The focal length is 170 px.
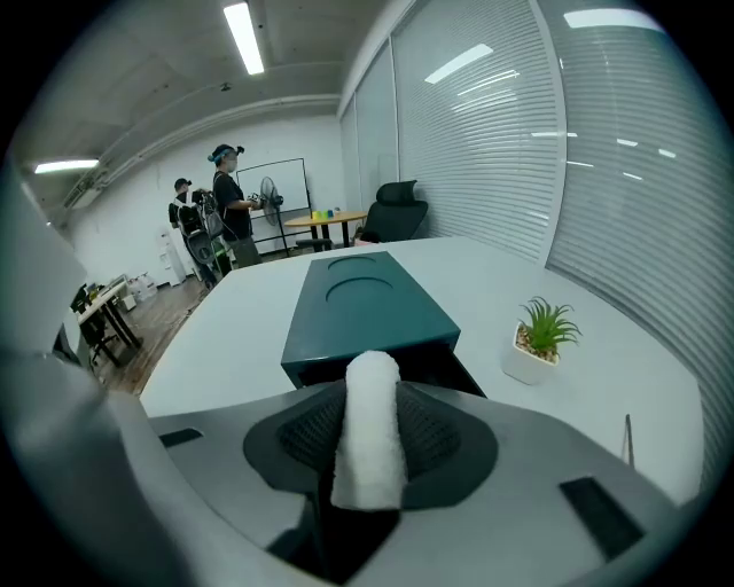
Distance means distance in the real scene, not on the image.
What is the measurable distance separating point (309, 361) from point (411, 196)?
112.2 cm

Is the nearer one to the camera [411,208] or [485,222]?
[485,222]

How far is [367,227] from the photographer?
1298mm

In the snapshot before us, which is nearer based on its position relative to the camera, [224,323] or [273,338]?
[273,338]

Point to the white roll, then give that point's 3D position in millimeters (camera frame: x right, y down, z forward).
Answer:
(369, 431), at (1, 83, 90)

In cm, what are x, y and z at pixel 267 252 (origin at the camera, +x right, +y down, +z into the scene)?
(-205.6, -88.2, 319.3)

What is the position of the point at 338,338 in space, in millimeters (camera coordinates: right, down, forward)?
(-24, 35, 139)

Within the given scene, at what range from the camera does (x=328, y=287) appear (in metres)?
0.220

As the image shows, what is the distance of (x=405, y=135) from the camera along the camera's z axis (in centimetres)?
96.3

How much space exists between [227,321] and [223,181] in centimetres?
165.4

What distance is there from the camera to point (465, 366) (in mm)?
182

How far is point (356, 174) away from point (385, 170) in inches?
44.25

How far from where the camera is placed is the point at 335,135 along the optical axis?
257.7cm

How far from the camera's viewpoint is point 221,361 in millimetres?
197

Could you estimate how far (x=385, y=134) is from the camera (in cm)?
119.7

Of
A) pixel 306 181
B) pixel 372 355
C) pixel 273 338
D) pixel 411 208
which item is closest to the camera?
pixel 372 355

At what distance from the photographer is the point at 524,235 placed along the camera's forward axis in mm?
486

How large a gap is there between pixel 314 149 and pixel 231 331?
12.345ft
